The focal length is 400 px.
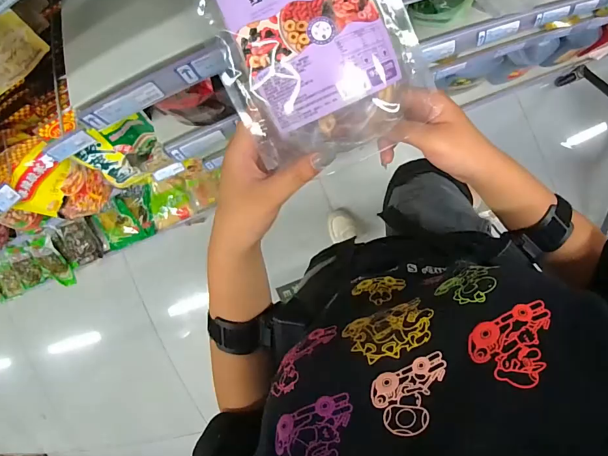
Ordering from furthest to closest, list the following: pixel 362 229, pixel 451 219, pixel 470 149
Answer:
pixel 362 229 → pixel 451 219 → pixel 470 149

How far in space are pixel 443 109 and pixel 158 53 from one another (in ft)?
0.898

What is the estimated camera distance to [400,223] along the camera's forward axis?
64.5 cm

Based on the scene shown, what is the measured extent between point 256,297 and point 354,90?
0.630ft

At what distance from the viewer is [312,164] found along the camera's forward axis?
0.279 metres

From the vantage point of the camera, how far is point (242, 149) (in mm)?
296

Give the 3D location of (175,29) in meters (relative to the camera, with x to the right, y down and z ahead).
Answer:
(-0.131, -0.184, 0.342)

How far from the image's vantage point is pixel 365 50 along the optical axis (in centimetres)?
26.1

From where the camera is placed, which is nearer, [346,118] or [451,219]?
[346,118]

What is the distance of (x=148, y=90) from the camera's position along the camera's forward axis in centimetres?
37.9

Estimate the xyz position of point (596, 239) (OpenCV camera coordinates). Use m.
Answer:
(0.277, 0.022, 0.313)

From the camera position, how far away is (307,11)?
0.250m

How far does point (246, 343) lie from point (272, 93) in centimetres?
21.8

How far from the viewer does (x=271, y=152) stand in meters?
0.306

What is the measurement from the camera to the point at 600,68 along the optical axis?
1155mm

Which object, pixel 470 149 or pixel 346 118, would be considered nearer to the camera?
pixel 346 118

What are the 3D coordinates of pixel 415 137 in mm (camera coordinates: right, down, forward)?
(86, -70, 300)

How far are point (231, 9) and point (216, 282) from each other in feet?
0.711

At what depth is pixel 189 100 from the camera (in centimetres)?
49.6

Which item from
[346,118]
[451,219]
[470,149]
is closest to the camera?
[346,118]

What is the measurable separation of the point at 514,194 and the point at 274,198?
202mm

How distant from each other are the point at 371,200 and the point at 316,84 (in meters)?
1.034
